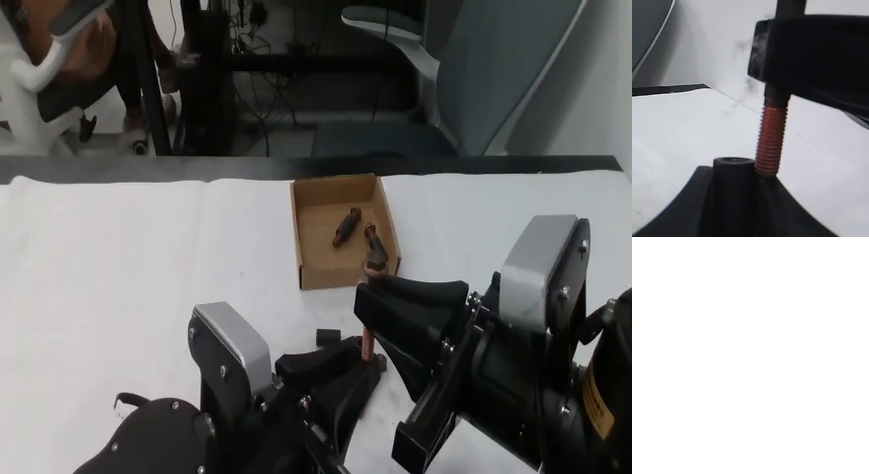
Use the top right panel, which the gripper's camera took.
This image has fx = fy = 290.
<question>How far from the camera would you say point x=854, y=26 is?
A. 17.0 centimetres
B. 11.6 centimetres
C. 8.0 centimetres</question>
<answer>C</answer>
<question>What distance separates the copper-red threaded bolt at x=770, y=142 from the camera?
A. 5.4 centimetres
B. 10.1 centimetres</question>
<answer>B</answer>
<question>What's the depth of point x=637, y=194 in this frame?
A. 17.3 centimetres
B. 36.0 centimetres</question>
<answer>B</answer>
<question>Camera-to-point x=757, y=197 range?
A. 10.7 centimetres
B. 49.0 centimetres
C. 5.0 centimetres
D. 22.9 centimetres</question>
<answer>A</answer>
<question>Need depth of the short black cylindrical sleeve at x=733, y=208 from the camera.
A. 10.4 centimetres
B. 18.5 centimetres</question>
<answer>A</answer>
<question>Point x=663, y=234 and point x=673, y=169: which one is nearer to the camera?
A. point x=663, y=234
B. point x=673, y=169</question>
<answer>A</answer>
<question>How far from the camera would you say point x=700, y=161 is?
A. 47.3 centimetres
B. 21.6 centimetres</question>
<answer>A</answer>
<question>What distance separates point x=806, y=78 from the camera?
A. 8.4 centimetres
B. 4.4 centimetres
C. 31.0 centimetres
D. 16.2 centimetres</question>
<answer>A</answer>
